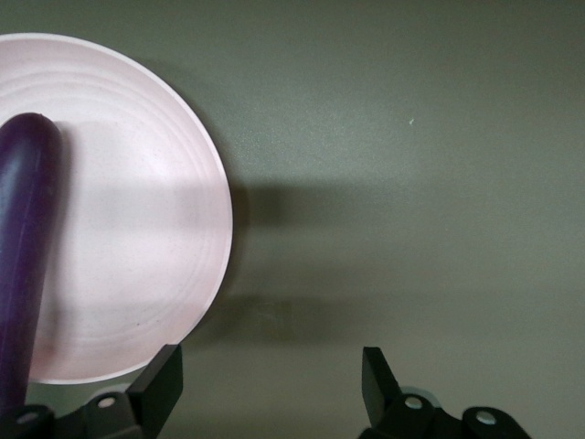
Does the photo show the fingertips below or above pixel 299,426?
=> above
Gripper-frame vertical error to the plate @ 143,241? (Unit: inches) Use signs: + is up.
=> 2
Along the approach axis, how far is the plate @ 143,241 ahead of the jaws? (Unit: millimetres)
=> 65
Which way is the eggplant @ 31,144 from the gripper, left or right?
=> left
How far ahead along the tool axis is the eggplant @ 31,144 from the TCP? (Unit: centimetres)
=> 3
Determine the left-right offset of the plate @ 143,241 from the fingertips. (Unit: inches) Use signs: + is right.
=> -3
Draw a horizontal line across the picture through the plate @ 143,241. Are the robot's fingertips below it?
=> yes
